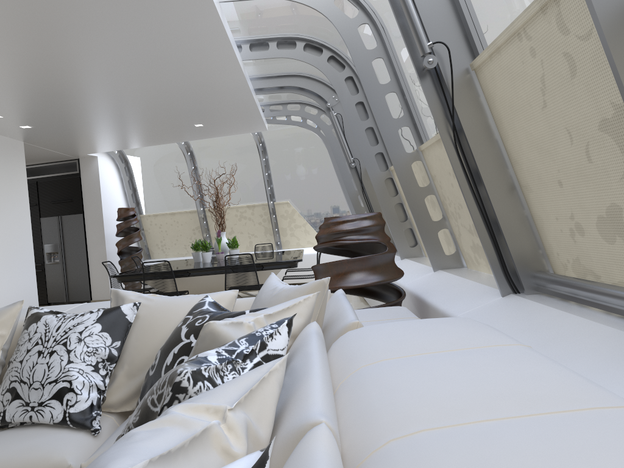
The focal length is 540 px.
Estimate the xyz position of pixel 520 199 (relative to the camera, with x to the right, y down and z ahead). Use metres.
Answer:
(1.06, -0.18, 2.75)

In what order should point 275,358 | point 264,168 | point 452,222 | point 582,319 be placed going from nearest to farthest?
point 275,358 → point 582,319 → point 452,222 → point 264,168

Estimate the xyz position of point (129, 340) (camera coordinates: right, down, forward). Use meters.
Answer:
(-0.78, 0.46, 2.32)

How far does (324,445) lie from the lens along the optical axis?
0.80m

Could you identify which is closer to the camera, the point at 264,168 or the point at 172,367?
the point at 172,367

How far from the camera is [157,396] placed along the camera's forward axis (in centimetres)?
108

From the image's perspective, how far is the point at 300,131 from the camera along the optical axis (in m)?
10.5

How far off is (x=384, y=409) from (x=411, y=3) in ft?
7.46

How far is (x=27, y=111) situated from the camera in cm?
674

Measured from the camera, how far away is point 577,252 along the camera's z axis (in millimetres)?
2394

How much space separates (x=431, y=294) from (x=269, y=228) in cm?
787

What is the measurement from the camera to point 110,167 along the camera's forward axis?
11.1 metres

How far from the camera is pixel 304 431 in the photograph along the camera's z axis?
0.88 m

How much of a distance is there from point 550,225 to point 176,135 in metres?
7.67

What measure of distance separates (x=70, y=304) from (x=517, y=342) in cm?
252

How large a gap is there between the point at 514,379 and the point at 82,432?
5.46ft

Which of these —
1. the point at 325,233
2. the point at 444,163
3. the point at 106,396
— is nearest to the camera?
the point at 106,396

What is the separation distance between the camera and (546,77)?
208 cm

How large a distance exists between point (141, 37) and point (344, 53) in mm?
2167

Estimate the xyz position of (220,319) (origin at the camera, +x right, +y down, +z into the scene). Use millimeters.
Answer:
(-339, 314, 1996)

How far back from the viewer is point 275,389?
3.40ft

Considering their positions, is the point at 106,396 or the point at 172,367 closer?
the point at 172,367

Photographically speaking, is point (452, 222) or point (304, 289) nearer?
point (304, 289)
